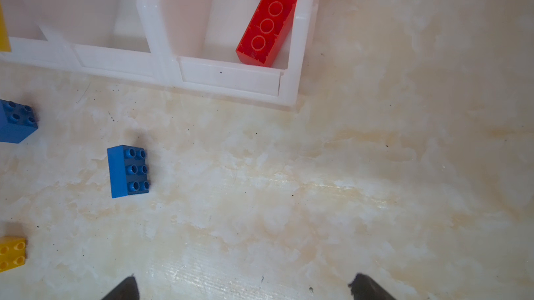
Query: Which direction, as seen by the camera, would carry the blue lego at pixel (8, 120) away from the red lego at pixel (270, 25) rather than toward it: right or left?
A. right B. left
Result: B
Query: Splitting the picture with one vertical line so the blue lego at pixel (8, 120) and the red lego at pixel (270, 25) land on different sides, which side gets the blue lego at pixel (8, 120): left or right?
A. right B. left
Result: B
